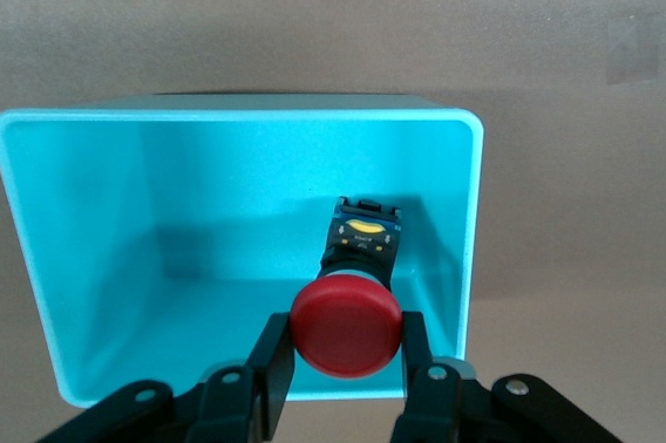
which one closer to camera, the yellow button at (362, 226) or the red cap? the red cap
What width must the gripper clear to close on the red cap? approximately 0.036 metres
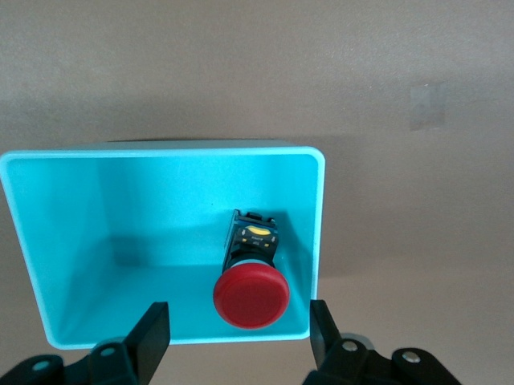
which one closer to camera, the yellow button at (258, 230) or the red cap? the red cap
